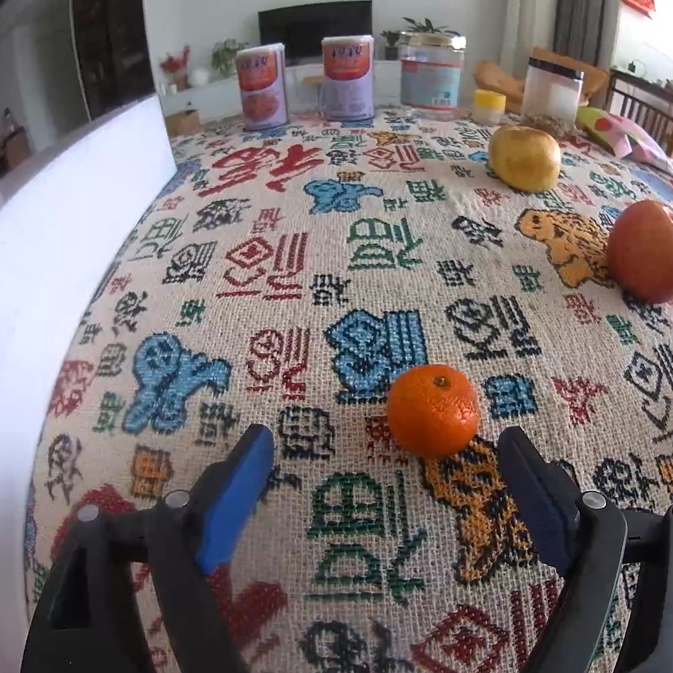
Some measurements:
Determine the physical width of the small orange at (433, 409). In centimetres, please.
Roughly 3.1 cm.

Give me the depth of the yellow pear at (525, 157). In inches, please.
Roughly 8.9 in.

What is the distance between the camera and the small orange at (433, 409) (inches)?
Roughly 4.1 in.

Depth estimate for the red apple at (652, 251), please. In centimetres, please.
Roughly 15.4 cm.

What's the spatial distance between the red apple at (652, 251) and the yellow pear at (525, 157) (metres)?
Roughly 0.126 m.

